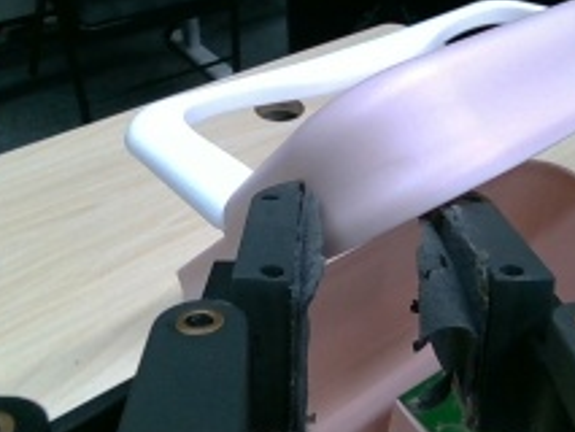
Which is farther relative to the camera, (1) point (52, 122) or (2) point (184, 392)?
(1) point (52, 122)

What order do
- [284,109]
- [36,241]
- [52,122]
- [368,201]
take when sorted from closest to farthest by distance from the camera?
1. [368,201]
2. [36,241]
3. [284,109]
4. [52,122]

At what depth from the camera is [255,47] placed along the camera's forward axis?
1982 millimetres

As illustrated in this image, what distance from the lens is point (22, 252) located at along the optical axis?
437mm

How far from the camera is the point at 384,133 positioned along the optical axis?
0.325ft

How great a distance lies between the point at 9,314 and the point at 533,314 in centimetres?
38.9

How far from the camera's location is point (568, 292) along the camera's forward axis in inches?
12.91

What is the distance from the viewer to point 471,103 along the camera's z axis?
0.103 metres

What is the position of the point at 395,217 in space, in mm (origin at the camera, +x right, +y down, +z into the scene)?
(18, 0, 99)

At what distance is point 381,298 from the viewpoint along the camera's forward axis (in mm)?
308

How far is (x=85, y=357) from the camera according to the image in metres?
0.370

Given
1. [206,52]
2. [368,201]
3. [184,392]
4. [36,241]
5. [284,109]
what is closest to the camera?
[184,392]

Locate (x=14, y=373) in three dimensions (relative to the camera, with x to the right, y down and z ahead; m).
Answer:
(-0.163, 0.095, 0.362)

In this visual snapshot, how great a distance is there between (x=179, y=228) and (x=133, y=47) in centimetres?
169.7

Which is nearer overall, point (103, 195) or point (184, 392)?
point (184, 392)

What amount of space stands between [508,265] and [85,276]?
1.260ft

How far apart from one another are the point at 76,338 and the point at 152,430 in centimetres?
35.2

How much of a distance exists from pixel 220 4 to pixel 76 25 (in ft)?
1.085

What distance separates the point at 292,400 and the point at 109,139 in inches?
19.91

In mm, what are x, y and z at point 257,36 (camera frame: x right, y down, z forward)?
(-102, -631, 2051)

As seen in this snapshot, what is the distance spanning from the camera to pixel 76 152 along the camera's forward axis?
1.737ft

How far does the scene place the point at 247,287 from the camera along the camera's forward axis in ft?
0.244

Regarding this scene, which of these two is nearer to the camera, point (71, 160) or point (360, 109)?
point (360, 109)
